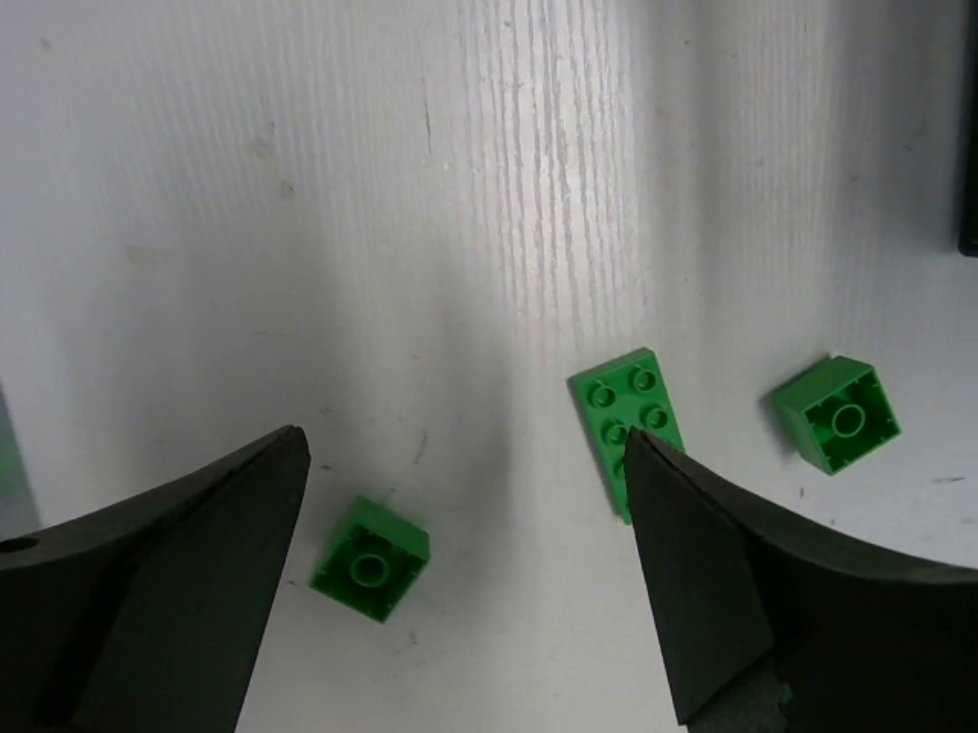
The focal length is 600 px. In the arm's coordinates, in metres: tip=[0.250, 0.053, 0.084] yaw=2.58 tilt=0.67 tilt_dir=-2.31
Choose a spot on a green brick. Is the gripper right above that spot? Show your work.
Green brick: at (619, 396)
Going straight down, the gripper lands at: (444, 375)
Error right in the picture ≈ 0.064 m
Error up in the picture ≈ -0.007 m
Picture right, in the arm's axes = (cos(yaw), sin(yaw)) = (cos(2.58), sin(2.58)) = (-0.846, 0.533)
Picture up, in the arm's axes = (-sin(yaw), cos(yaw)) = (-0.533, -0.846)
Move = error right × picture right + error up × picture up = 0.064 × (-0.846, 0.533) + (-0.007) × (-0.533, -0.846) = (-0.050, 0.040) m
Goal = tip + move = (0.250, 0.053) + (-0.050, 0.040) = (0.200, 0.093) m
Length of the move = √((-0.050)² + 0.040²) = 0.064 m
Lined up (within 0.02 m)? 0.064 ≥ 0.02, so no
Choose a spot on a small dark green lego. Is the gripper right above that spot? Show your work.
Small dark green lego: at (378, 553)
Going straight down, the gripper lands at: (444, 375)
Error right in the picture ≈ -0.026 m
Error up in the picture ≈ -0.060 m
Picture right, in the arm's axes = (cos(yaw), sin(yaw)) = (cos(2.58), sin(2.58)) = (-0.846, 0.533)
Picture up, in the arm's axes = (-sin(yaw), cos(yaw)) = (-0.533, -0.846)
Move = error right × picture right + error up × picture up = -0.026 × (-0.846, 0.533) + (-0.060) × (-0.533, -0.846) = (0.054, 0.037) m
Goal = tip + move = (0.250, 0.053) + (0.054, 0.037) = (0.304, 0.090) m
Length of the move = √(0.054² + 0.037²) = 0.065 m
Lined up (within 0.02 m)? 0.065 ≥ 0.02, so no
